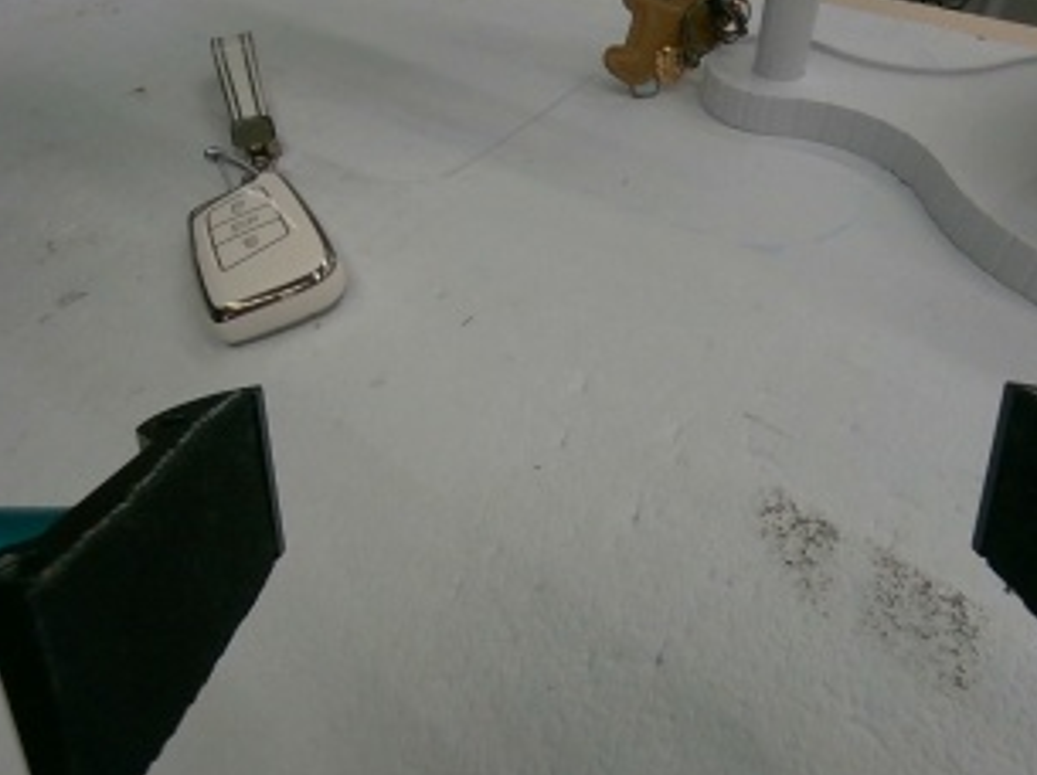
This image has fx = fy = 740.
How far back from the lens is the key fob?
21.2 cm or so.
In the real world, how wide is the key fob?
Around 3.7 cm across.
